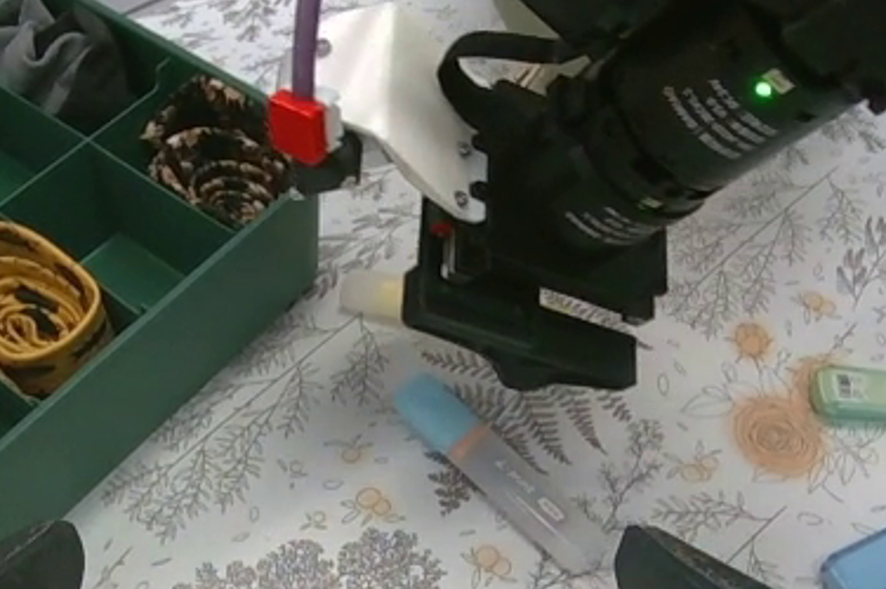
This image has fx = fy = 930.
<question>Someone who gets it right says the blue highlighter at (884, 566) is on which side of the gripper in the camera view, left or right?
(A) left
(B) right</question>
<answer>(B)</answer>
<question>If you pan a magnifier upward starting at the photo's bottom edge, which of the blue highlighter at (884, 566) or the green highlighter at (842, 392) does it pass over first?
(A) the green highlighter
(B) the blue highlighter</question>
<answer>(B)</answer>
